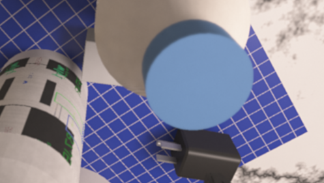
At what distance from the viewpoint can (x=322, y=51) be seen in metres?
0.275

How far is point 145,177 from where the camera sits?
311mm

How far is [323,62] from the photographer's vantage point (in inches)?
11.01

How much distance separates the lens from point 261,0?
0.249 meters

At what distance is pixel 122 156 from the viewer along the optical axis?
0.973ft

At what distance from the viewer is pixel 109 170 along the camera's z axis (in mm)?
302

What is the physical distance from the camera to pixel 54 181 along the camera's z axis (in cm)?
14.5
